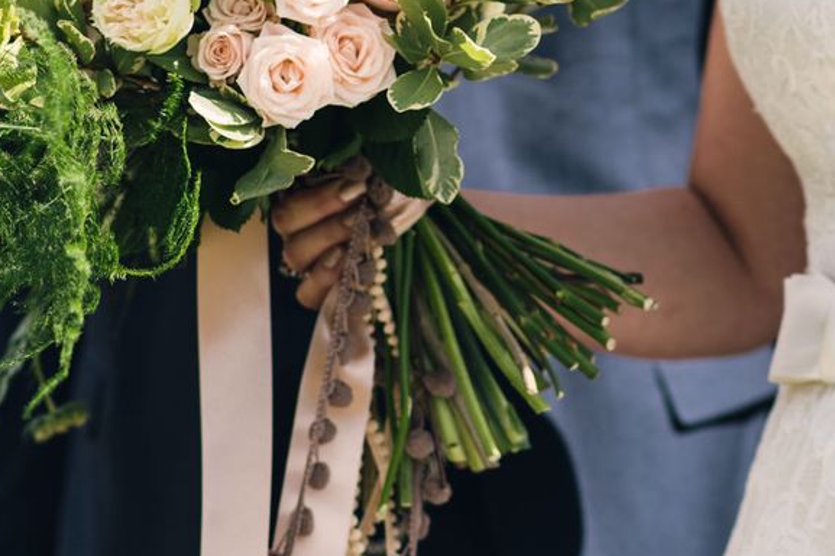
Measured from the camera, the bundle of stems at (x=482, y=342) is 1.166 m away.
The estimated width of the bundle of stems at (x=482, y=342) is 0.109 m.
